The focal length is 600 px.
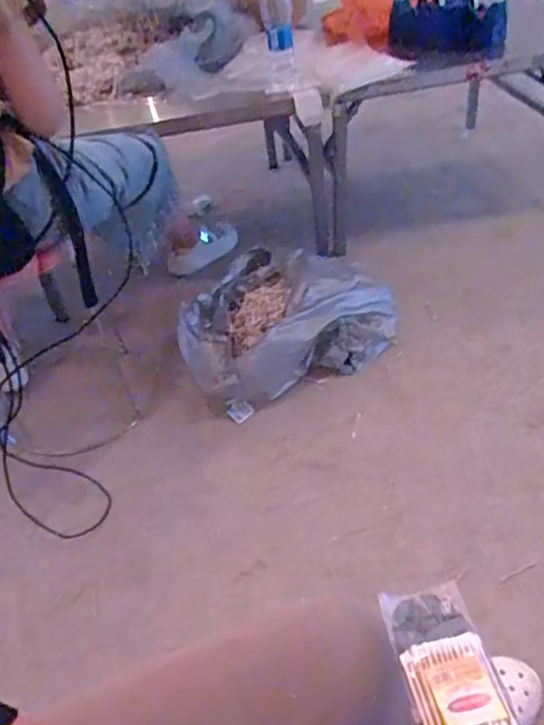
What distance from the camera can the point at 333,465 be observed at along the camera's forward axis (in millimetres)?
1165

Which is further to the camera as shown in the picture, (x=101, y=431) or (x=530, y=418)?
(x=101, y=431)

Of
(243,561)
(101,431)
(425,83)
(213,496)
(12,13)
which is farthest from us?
(425,83)

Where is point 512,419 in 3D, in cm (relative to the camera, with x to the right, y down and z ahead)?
(49.1, 11.7, 121.0)

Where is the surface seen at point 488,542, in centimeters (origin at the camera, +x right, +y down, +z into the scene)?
(37.0, 30.8, 100.1)

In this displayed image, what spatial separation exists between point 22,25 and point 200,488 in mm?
805

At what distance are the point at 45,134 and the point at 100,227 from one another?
272 mm

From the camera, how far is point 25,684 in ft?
3.10

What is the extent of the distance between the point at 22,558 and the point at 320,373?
2.301 ft

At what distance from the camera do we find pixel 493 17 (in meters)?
1.52

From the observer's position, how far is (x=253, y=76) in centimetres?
140.1

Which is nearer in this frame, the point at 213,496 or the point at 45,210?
the point at 45,210

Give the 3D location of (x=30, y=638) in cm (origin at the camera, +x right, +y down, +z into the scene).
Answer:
(-40.5, 46.4, 100.3)

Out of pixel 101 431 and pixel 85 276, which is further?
pixel 101 431

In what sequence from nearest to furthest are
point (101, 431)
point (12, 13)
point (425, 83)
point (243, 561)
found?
point (12, 13), point (243, 561), point (101, 431), point (425, 83)

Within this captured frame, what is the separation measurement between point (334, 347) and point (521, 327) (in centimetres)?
47.8

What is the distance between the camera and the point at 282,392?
1338 millimetres

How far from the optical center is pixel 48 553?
1094mm

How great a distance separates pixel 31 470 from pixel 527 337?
3.671 ft

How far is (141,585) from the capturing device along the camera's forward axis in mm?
1029

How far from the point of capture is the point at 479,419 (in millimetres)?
1218

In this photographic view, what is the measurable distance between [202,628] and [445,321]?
0.93m

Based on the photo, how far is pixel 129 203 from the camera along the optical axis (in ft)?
4.16
